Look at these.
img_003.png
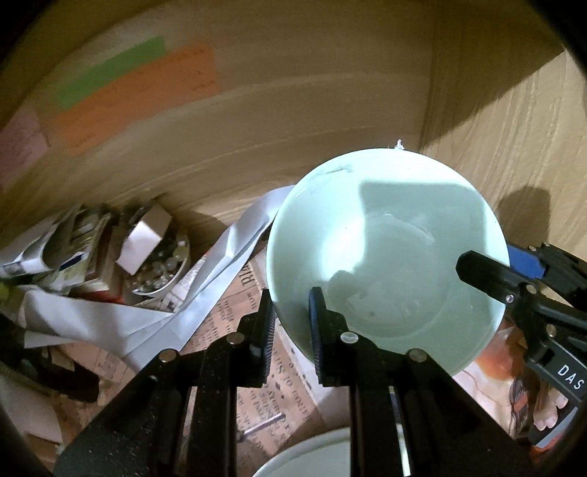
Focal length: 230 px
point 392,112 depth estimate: 26.9 cm
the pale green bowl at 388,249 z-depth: 15.6 cm
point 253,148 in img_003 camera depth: 24.9 cm
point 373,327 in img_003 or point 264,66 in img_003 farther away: Point 264,66 in img_003
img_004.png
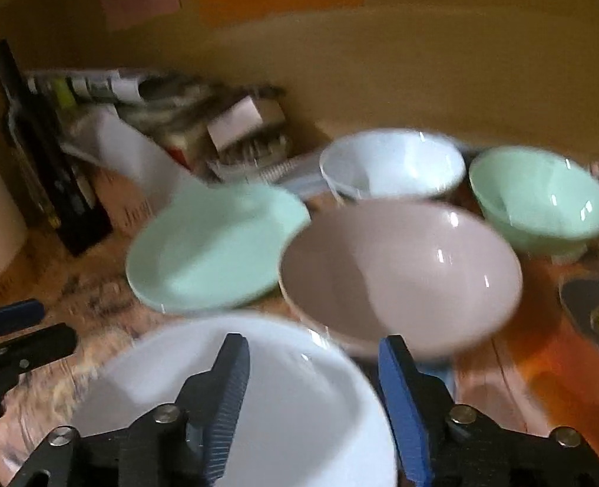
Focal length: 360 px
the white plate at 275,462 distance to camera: 17.0 cm
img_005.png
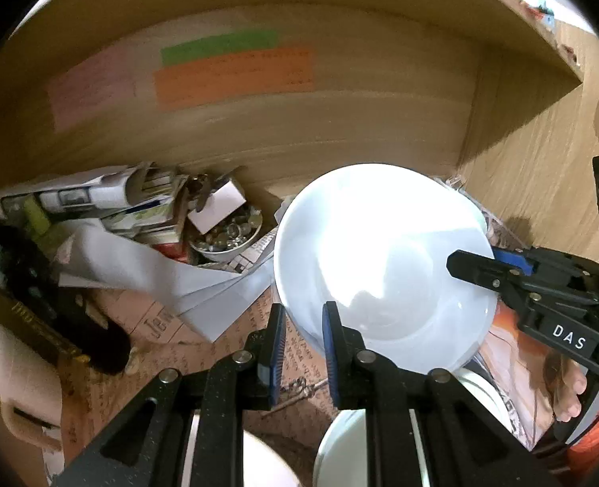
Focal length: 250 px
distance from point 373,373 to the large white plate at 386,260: 10.5 cm
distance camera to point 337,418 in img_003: 14.7 cm
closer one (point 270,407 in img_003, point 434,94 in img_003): Point 270,407 in img_003
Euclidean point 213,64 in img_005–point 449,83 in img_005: 36.8 cm
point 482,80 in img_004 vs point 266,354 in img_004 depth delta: 13.1 cm
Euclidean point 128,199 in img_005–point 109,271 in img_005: 7.8 cm
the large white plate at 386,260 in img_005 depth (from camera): 16.0 cm
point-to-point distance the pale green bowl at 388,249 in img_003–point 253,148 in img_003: 18.9 cm
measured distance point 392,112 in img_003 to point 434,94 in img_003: 10.3 cm
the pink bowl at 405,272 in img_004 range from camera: 27.8 cm
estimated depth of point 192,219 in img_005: 27.9 cm
